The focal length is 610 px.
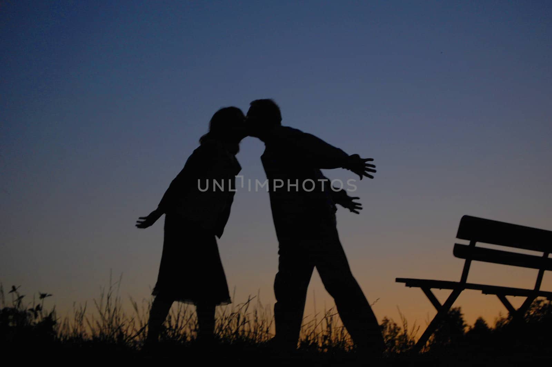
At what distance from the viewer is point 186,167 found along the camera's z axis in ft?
14.5

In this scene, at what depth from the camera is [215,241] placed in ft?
14.7

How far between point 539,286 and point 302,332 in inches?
93.8

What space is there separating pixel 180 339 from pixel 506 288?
281 cm

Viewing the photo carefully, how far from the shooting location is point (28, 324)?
11.8 ft

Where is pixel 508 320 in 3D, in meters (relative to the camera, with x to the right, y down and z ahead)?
(2.39, 1.41, 6.31)

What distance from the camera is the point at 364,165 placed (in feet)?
13.1

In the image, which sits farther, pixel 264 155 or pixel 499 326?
pixel 499 326

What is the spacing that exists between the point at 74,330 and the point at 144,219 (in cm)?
103

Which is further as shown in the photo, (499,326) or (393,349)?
(499,326)

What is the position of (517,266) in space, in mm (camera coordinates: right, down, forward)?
(2153, 739, 5469)

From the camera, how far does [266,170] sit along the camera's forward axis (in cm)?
431

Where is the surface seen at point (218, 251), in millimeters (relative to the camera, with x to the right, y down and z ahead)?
(-419, 497, 4453)

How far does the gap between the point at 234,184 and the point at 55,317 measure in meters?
1.58

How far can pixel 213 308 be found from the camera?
423 centimetres

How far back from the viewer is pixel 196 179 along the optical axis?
4.42m

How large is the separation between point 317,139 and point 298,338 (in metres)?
1.34

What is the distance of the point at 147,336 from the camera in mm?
3779

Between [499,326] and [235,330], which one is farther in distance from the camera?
[499,326]

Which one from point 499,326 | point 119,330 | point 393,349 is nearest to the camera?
point 119,330

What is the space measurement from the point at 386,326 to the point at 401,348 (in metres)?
0.50

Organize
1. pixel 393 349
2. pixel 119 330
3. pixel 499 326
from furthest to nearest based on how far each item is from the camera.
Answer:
pixel 499 326
pixel 393 349
pixel 119 330

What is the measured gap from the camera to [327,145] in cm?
405
